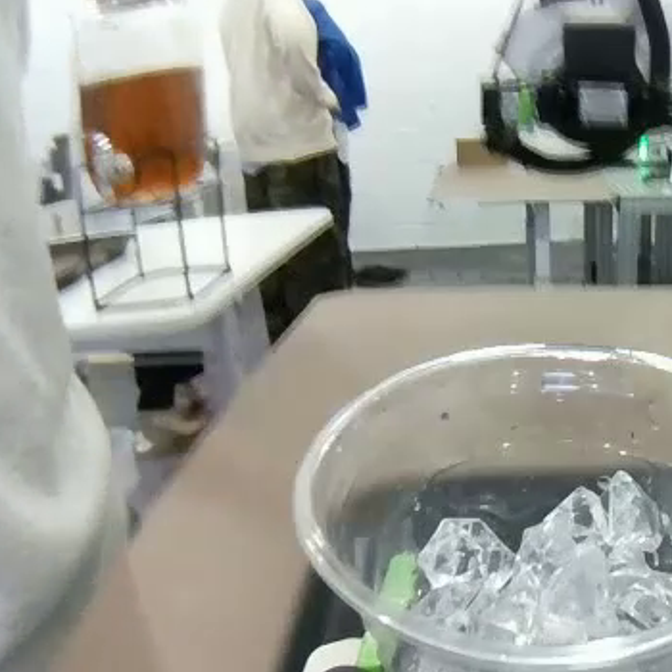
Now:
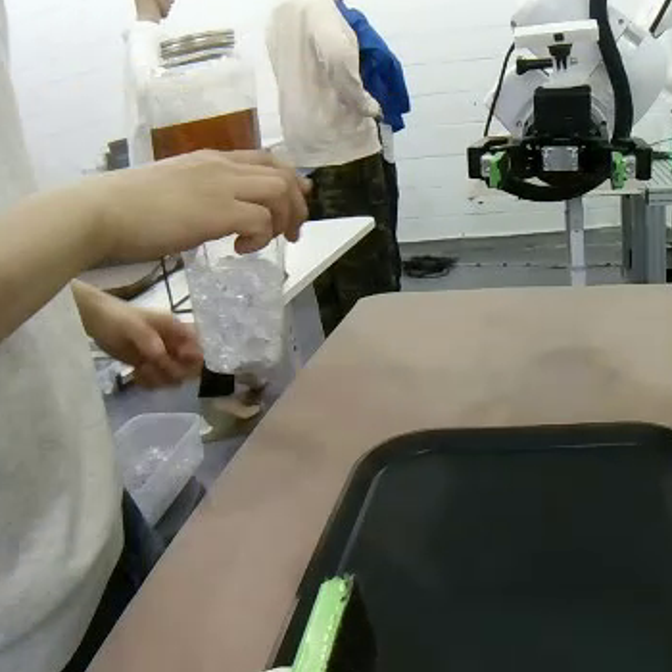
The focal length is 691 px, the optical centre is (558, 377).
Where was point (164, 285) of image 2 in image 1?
[87, 279]
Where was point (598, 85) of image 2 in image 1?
[637, 27]
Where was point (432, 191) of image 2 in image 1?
[386, 197]
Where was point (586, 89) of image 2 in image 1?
[629, 26]
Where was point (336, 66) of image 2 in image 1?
[293, 50]
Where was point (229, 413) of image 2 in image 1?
[168, 429]
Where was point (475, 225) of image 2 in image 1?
[428, 235]
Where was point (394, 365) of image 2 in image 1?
[362, 377]
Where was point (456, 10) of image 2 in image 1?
[418, 10]
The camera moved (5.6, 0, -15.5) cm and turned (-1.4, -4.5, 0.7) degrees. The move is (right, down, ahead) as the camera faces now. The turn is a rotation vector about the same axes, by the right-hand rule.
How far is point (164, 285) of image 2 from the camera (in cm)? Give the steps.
In image 1: (87, 279)
Lens distortion: too large to triangulate
Depth by eye ≈ 101.8 cm
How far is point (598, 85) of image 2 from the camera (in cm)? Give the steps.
In image 1: (637, 27)
Lens distortion: too large to triangulate
Depth by eye ≈ 66.0 cm
